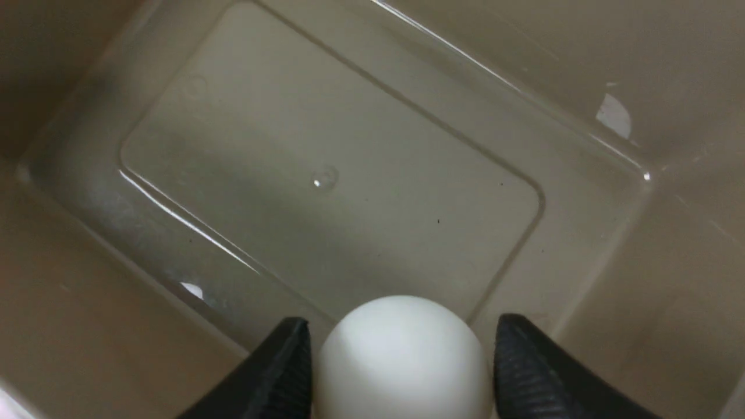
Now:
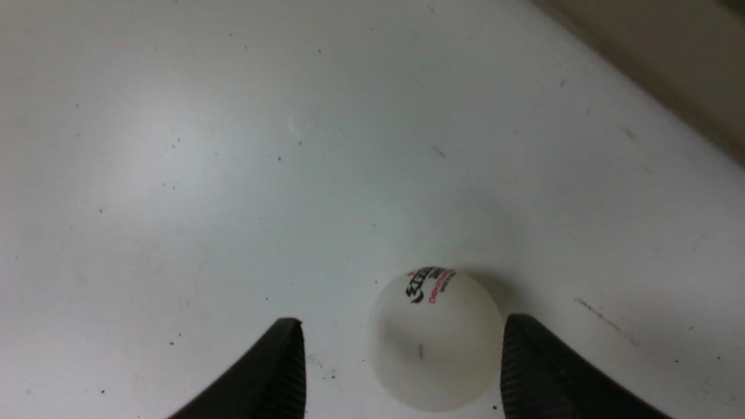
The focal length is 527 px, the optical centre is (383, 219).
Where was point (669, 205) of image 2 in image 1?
out of view
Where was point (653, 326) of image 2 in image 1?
out of view
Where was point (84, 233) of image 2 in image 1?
out of view
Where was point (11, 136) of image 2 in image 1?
out of view
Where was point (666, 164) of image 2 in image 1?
out of view
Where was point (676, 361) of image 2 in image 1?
out of view
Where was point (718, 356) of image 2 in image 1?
out of view
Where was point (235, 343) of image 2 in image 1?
out of view
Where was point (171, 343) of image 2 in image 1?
out of view
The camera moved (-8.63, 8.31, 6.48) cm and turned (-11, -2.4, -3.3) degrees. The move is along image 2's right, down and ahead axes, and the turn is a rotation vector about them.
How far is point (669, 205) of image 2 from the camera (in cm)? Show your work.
Same point in image 1: out of view, so can't triangulate
Estimated depth ≈ 16.7 cm
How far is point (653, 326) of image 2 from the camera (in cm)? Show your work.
Same point in image 1: out of view, so can't triangulate
Estimated depth ≈ 16.8 cm
